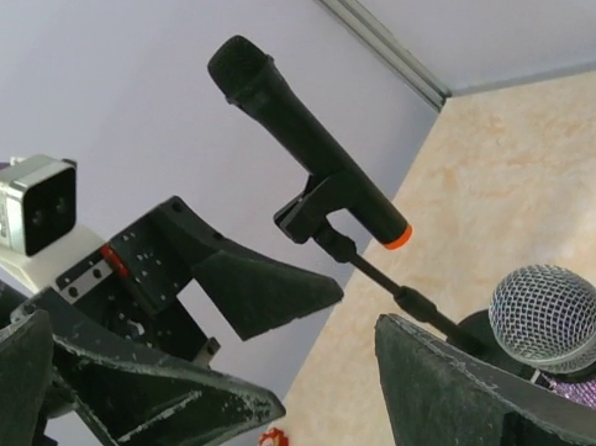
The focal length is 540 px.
Q: Which is closer: the spot at (15, 434), the all-black stick microphone at (310, 142)?
A: The spot at (15, 434)
Q: Estimate how far the spot at (547, 8) lies from the all-black stick microphone at (310, 142) in the physical scene. Measure in cm.
A: 45.5 centimeters
Q: The spot at (372, 137) further away than the spot at (88, 442)? Reply YES or NO.
A: YES
Q: How far from the camera would you say the spot at (232, 223) is, in cm?
A: 83.6 centimeters
Q: Say the depth of the spot at (172, 120). Measure in cm.
A: 77.9 centimeters
Q: depth of the spot at (547, 8)
Measure in cm.
A: 73.0 centimeters
Q: Let me know whether the spot at (288, 245) is farther from the camera than 200 centimeters. Reply YES or NO.
A: NO
Q: How far are the spot at (372, 137) and the spot at (15, 434) from each other, in cm?
A: 88.3 centimeters
